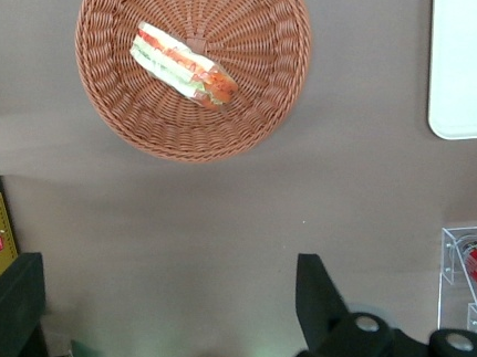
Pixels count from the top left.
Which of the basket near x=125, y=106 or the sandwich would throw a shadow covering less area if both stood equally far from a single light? The sandwich
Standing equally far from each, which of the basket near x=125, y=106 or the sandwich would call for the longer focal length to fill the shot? The sandwich
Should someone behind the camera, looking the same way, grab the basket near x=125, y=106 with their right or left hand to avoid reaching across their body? Left
